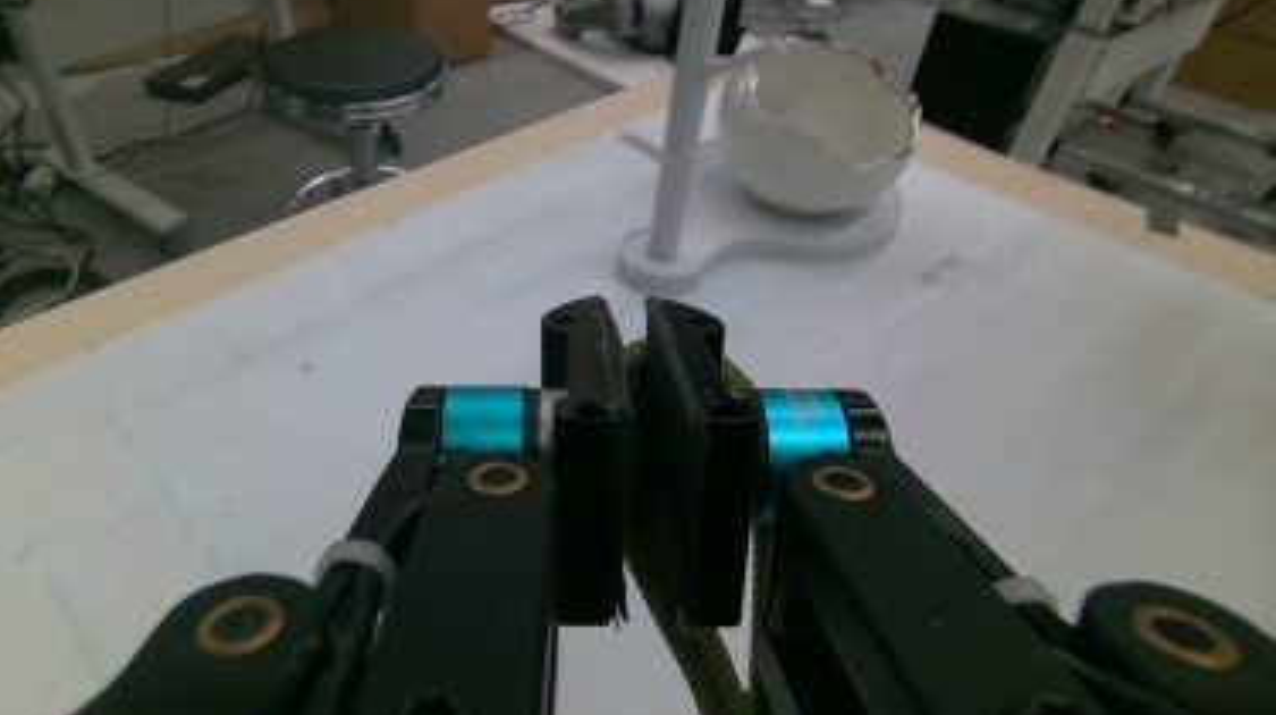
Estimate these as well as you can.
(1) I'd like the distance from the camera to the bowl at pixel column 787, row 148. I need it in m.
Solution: The bowl at pixel column 787, row 148 is at a depth of 0.477 meters.
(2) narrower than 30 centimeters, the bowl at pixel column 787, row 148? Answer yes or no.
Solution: Yes.
